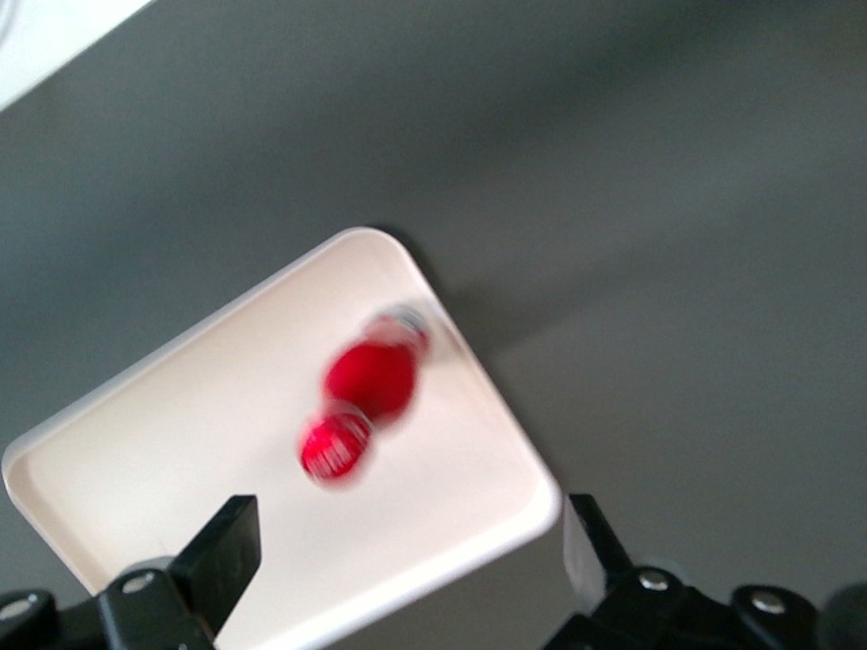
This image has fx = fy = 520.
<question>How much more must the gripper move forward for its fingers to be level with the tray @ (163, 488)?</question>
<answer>9.8 inches</answer>
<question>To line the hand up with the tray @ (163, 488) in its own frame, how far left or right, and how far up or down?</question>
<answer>8.4 inches left / 4.4 inches down</answer>
